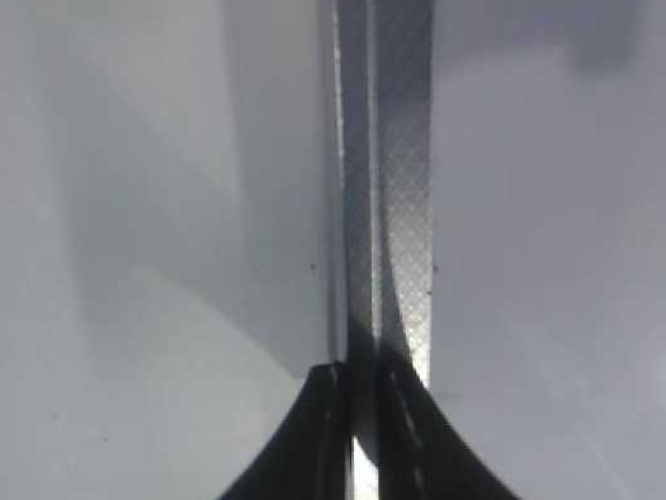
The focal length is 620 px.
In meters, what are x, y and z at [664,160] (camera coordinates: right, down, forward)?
(0.054, -0.015, 0.102)

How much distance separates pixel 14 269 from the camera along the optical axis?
101 millimetres

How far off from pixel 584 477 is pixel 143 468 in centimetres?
8.8

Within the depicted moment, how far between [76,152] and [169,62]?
2.0 centimetres

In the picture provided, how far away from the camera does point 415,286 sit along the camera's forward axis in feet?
0.351

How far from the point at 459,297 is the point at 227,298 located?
0.040 m

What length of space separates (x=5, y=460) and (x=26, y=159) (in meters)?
0.058

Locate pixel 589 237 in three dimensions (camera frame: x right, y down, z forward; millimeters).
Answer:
(44, -2, 106)

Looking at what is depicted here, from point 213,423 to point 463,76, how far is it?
0.076 metres

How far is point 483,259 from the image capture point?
0.106 metres

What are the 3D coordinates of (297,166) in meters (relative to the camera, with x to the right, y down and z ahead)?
(-0.006, -0.013, 0.099)

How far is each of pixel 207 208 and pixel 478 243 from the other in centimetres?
4.5

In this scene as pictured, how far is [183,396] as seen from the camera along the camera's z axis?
11.5 centimetres

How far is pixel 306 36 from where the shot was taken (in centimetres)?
9.1

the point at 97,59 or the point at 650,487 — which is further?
the point at 650,487

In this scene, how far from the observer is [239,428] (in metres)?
0.119

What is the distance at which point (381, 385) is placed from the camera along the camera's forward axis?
0.352 ft

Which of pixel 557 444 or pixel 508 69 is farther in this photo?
pixel 557 444

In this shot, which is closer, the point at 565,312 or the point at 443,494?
the point at 443,494

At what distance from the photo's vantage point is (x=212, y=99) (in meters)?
0.093

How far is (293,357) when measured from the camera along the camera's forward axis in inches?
4.45
